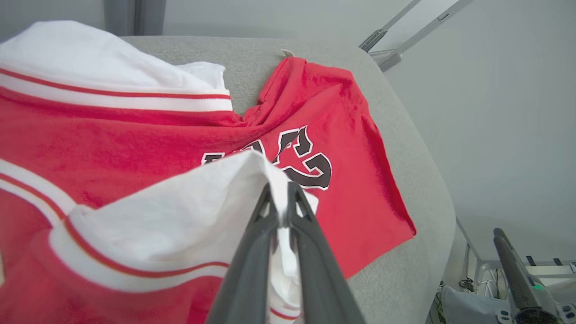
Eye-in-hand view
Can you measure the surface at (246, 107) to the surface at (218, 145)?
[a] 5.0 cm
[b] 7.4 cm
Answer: b
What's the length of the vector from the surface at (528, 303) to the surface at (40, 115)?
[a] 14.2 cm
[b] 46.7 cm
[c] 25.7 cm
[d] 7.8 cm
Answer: b
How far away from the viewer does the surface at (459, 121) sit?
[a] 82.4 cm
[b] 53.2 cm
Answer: a
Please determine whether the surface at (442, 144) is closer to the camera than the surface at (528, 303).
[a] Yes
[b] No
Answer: b
